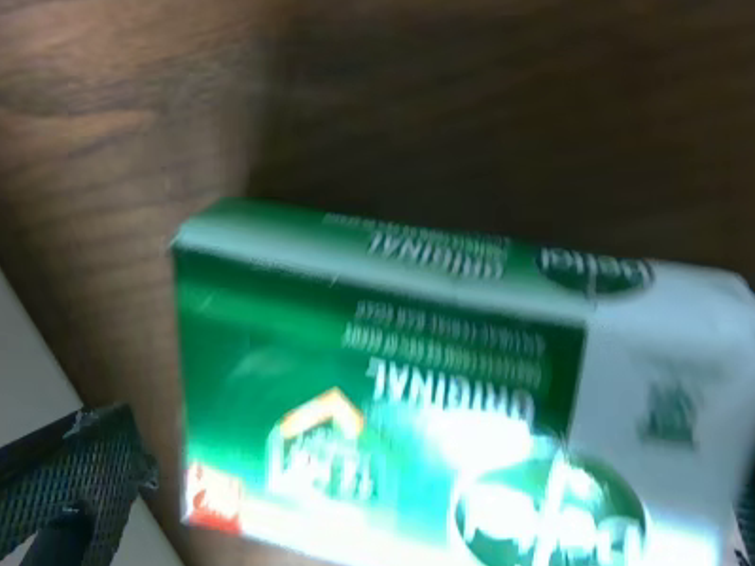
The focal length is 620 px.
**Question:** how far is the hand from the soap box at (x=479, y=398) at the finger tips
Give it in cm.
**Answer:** 2.3

